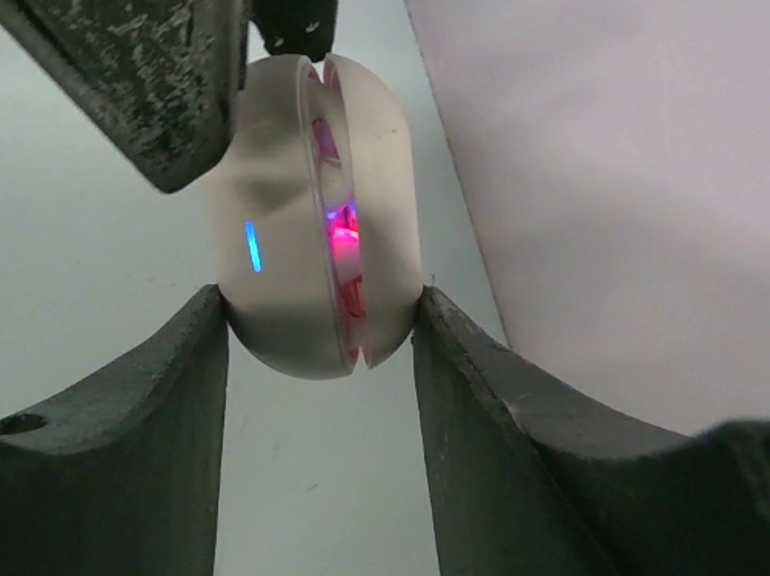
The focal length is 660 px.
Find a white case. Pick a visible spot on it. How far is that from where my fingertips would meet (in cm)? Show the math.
Where the fingertips would meet: pixel (323, 301), depth ≈ 14.9 cm
White case: pixel (291, 238), depth ≈ 12.4 cm
Ahead = object depth - fingertip depth = 12.4 - 14.9 = -2.5 cm
Right of the fingertips ≈ -0.6 cm
Down from the fingertips ≈ -1.5 cm
Distance = sqrt(ahead^2 + right^2 + down^2) = sqrt((-2.5)^2 + (-0.6)^2 + (-1.5)^2) = 3.0 cm
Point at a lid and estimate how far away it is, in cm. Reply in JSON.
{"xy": [388, 192], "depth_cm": 12.4}
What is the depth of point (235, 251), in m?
0.128
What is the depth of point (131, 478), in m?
0.070
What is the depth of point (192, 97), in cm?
8.0
